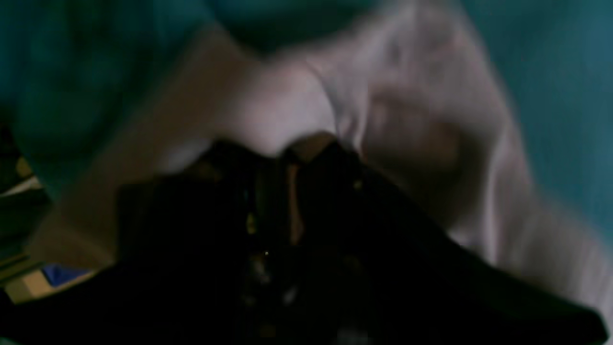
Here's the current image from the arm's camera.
- So how far away from us is the surface at (x=170, y=47) in this picture? Use a full sentence.
- The surface at (x=170, y=47) has a depth from the camera of 14.1cm.
- Checking: how far is the surface at (x=482, y=23) from my camera right now? Use a full sentence.
- In this image, the depth of the surface at (x=482, y=23) is roughly 10.5cm.
- Work out how far the surface at (x=592, y=195) is from the camera's viewpoint. Use a full sentence.
- The estimated depth of the surface at (x=592, y=195) from the camera is 10.6cm.
- What's the z-distance of the surface at (x=257, y=19) from the camera? Use a full sentence.
- The scene depth at the surface at (x=257, y=19) is 12.8cm.
- Depth estimate for the surface at (x=579, y=192), please. Use a full sentence.
- The range from the camera to the surface at (x=579, y=192) is 10.7cm.
- I want to know how far the surface at (x=29, y=58) is from the camera. Use a full sentence.
- The estimated depth of the surface at (x=29, y=58) from the camera is 16.5cm.
- Find the depth of the surface at (x=540, y=58). Use a full sentence.
- The estimated depth of the surface at (x=540, y=58) from the camera is 10.2cm.
